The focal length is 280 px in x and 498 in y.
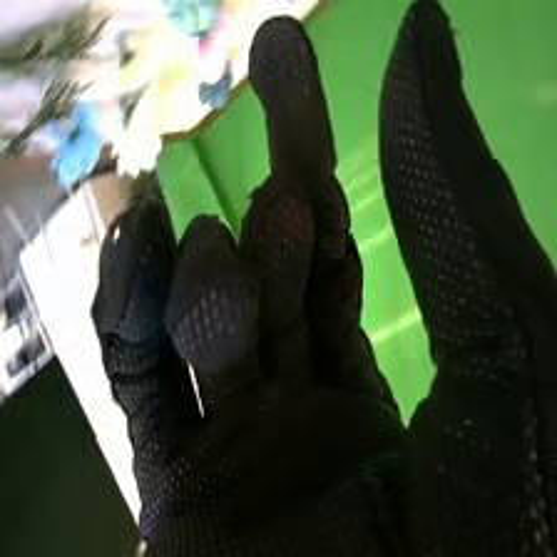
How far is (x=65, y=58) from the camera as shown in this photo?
0.560 ft

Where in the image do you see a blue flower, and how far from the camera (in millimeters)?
(78,140), 213 millimeters

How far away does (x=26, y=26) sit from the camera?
0.15 m

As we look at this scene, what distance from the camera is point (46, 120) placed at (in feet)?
0.62

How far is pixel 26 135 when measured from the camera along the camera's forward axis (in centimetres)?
17.5

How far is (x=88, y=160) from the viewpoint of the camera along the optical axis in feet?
0.72

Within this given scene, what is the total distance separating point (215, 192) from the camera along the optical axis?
31.74 inches

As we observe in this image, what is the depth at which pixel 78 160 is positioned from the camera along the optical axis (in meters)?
0.21
